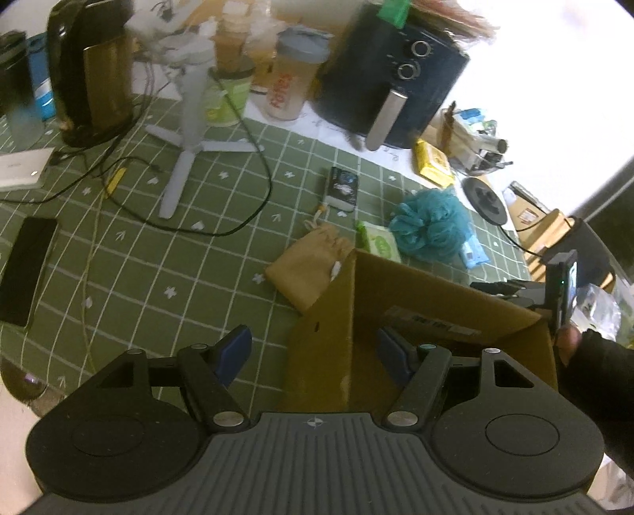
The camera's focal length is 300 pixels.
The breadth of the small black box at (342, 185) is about 51mm.
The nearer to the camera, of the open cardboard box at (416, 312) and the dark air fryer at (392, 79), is the open cardboard box.
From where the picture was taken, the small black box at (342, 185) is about 458mm away.
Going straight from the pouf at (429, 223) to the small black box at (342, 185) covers 150mm.
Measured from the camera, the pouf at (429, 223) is 421mm away.
